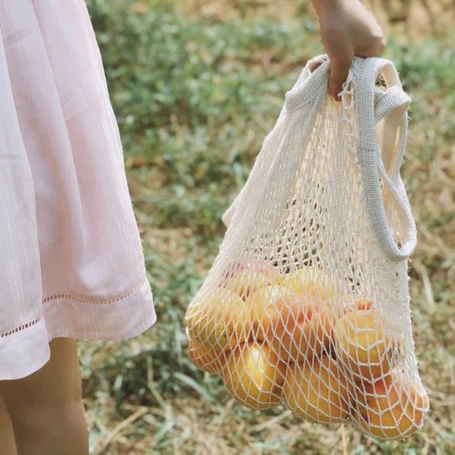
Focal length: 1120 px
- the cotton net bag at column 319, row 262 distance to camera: 1.227 metres
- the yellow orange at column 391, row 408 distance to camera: 1.194 metres
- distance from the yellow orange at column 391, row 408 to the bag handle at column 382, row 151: 0.275 metres
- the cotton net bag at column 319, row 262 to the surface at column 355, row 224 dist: 0.066 metres
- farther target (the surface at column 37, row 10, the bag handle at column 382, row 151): the bag handle at column 382, row 151
